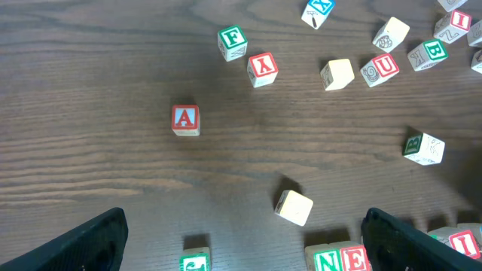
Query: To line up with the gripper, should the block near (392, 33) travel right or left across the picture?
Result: Left
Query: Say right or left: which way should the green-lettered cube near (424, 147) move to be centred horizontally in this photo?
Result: Left
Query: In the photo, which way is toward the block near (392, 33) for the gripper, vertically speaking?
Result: Up
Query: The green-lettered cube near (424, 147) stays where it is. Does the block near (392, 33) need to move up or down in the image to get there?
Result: Down
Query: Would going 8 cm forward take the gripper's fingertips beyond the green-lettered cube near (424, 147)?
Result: No
